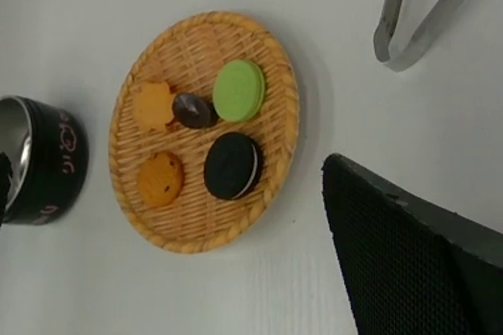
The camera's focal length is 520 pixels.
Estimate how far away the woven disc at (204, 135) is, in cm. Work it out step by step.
True size ≈ 17.3 cm
Edge pixels: (204, 14), (204, 250)
Size in pixels = 250 − 14 = 236 px
Distance from the camera = focal length × true size ÷ size in pixels = 520 × 17.3 ÷ 236 = 38.1 cm
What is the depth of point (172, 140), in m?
0.409
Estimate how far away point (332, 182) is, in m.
0.144
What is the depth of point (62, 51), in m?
0.567
